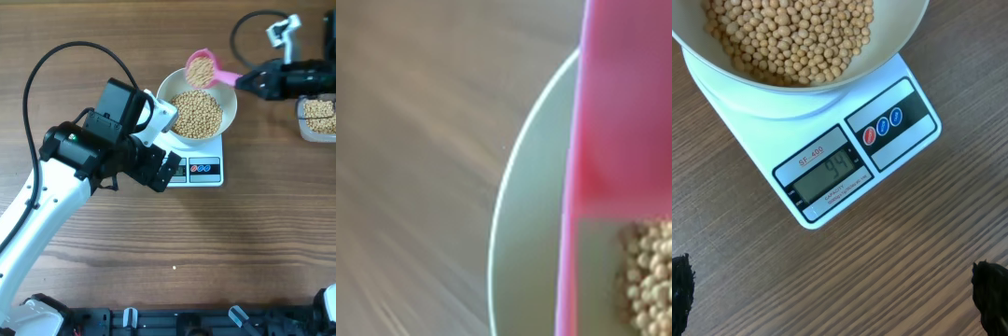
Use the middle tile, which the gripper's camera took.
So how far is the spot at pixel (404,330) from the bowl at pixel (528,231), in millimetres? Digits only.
264

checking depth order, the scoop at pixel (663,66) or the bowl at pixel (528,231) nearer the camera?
scoop

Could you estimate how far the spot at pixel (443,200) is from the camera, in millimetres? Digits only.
489

